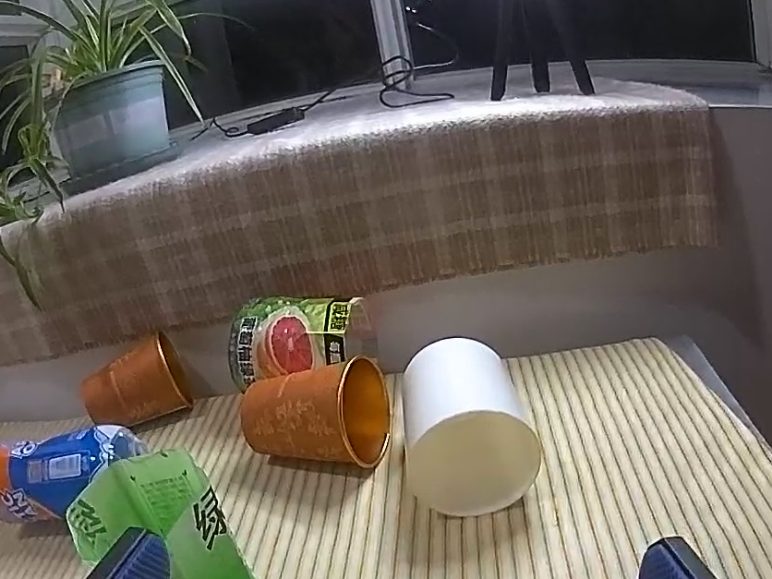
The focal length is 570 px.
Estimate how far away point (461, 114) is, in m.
0.425
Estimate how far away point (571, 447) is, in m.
0.360
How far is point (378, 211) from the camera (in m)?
0.440
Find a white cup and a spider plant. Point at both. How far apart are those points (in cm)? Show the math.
White cup: pixel (468, 428), depth ≈ 29.4 cm
Spider plant: pixel (99, 85), depth ≈ 48.0 cm
Gap across the image ≈ 47.3 cm
Depth gap = 48.0 - 29.4 = 18.6 cm
Straight-line distance = √(gap across the image² + depth gap²) = √(47.3² + 18.6²) = 50.8 cm
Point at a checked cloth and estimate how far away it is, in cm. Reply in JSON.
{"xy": [396, 213], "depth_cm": 44.1}
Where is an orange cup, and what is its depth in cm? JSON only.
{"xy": [314, 416], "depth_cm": 35.0}
